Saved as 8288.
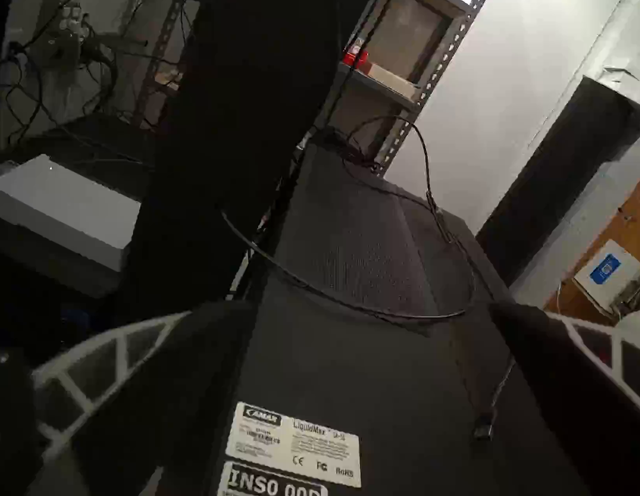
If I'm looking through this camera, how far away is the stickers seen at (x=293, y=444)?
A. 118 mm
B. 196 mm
B
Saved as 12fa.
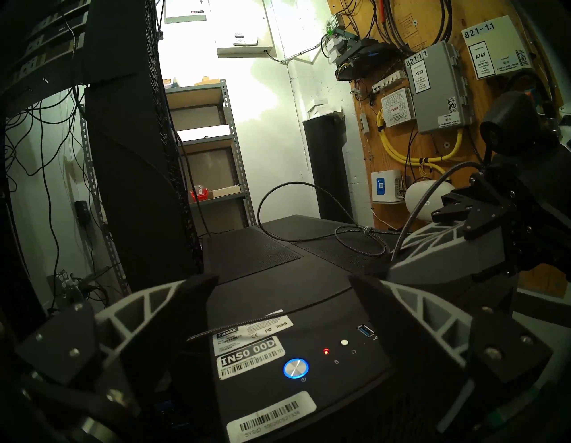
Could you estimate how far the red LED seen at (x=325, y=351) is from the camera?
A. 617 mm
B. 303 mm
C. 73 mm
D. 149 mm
D
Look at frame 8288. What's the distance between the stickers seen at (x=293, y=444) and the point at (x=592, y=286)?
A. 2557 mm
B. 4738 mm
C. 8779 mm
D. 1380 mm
D
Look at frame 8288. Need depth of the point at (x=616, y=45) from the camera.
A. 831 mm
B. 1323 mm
B
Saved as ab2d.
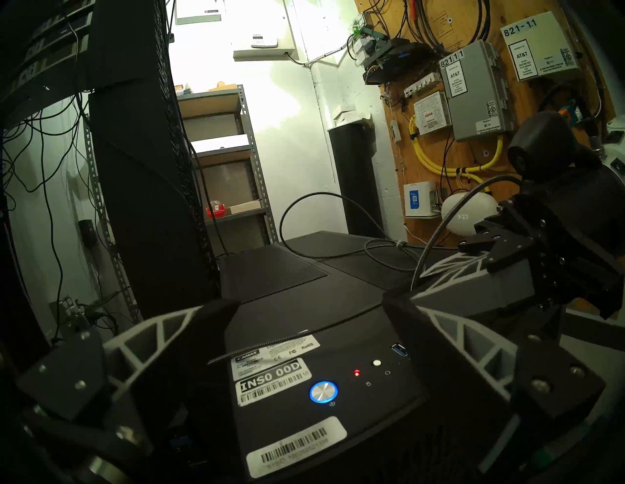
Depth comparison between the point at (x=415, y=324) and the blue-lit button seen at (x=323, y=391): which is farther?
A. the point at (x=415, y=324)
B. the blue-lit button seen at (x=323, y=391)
B
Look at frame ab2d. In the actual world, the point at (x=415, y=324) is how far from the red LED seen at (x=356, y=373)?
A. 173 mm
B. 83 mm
B
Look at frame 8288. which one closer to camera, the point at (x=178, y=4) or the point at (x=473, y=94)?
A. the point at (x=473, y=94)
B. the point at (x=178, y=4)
B
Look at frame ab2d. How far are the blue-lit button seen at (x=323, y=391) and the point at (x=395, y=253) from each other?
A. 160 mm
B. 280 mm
B
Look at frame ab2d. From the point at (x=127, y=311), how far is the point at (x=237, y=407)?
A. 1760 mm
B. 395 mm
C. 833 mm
A
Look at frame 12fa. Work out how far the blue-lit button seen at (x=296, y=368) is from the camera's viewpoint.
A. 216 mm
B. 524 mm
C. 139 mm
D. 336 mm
C
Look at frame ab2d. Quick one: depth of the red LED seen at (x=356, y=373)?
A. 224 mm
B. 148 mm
B
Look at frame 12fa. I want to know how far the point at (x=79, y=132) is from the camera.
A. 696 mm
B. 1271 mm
B
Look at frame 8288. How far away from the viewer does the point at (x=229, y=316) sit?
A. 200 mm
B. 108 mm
B
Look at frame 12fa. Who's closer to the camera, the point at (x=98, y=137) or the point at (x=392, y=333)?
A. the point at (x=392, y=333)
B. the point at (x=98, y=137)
A
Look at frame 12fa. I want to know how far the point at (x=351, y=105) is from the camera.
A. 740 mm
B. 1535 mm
B
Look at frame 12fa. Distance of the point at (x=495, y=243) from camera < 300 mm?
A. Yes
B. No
A
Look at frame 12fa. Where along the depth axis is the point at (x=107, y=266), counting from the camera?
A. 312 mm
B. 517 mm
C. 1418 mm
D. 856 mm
C
